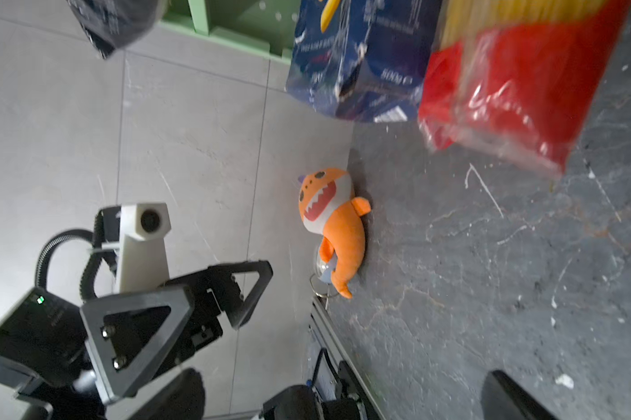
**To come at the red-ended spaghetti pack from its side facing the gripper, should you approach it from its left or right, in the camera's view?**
Left.

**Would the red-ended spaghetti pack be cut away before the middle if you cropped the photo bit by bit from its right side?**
Yes.

